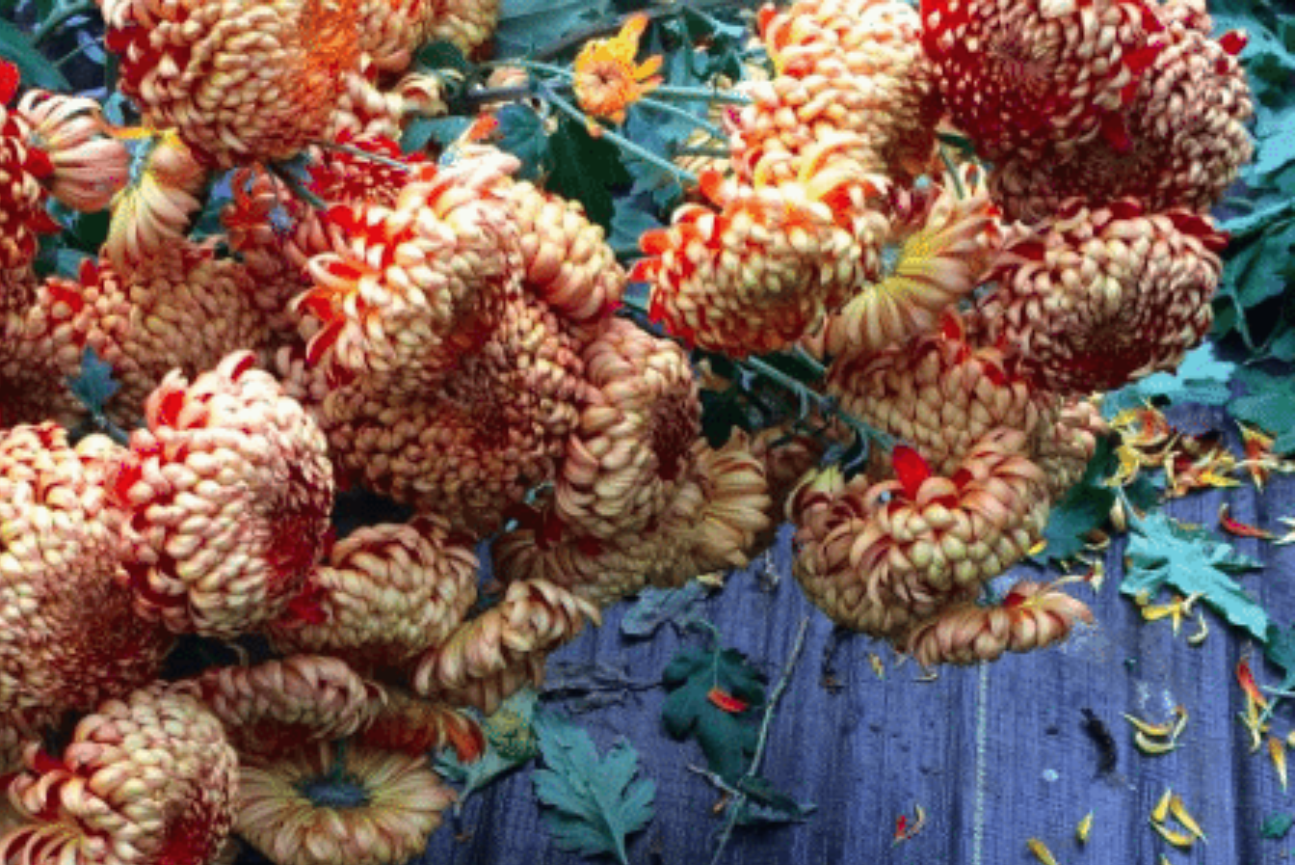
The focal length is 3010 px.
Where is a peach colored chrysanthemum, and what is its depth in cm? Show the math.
Location: (47, 582)
Endpoints: (41, 426), (53, 718)
Apparent size = √((53 − 41)² + (718 − 426)²) = 292 px
Real size ≈ 12.3 cm
Depth = focal length × real size ÷ apparent size = 3010 × 12.3 ÷ 292 = 126.8 cm
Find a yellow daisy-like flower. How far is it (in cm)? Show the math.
Location: (339, 808)
Endpoints: (238, 811), (452, 799)
Apparent size = √((452 − 238)² + (811 − 799)²) = 214 px
Real size ≈ 10.2 cm
Depth = focal length × real size ÷ apparent size = 3010 × 10.2 ÷ 214 = 143.5 cm
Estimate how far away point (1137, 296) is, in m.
1.369
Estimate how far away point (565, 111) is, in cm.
144.7
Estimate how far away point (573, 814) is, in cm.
178.4
